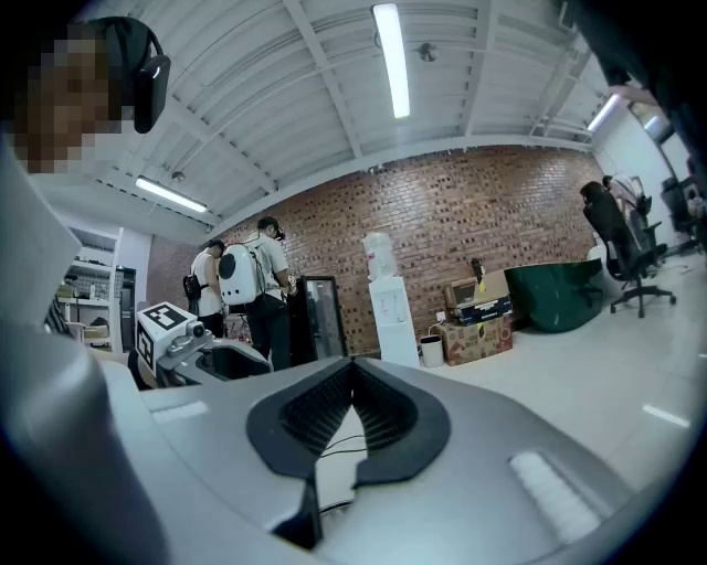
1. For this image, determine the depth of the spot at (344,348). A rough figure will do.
Roughly 1.8 m
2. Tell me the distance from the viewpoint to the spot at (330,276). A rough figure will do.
Roughly 1.9 m
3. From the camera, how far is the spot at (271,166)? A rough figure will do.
Roughly 2.1 m
